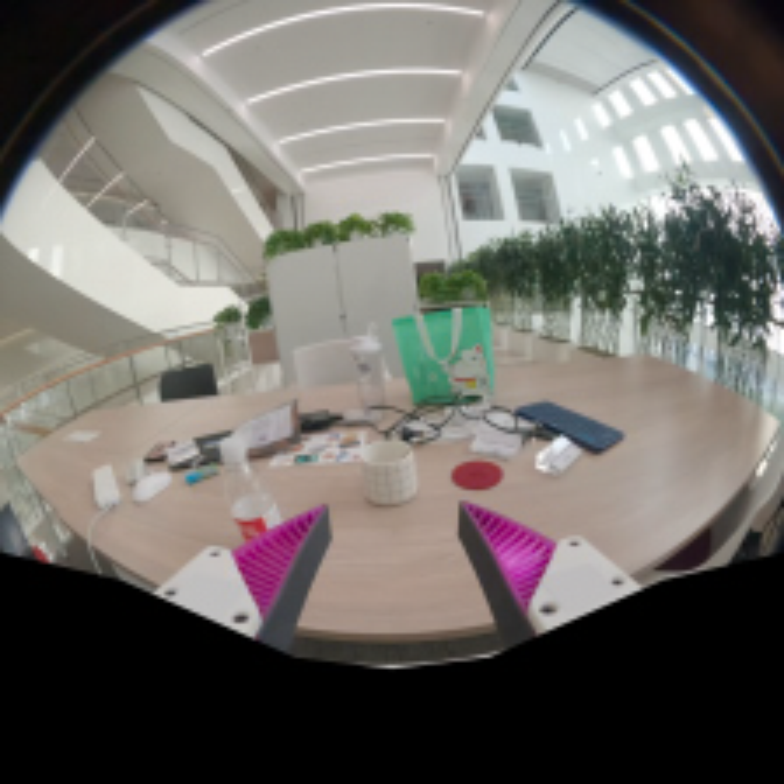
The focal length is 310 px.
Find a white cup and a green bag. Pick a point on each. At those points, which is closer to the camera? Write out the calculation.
White cup: at (386, 467), depth ≈ 43.1 cm
Green bag: at (442, 351), depth ≈ 80.2 cm
Depths: 43.1 < 80.2
Closer to the camera: white cup
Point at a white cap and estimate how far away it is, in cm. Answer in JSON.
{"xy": [232, 449], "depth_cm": 32.7}
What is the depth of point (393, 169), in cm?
673.6
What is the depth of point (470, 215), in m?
6.511
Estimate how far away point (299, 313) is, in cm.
301.5
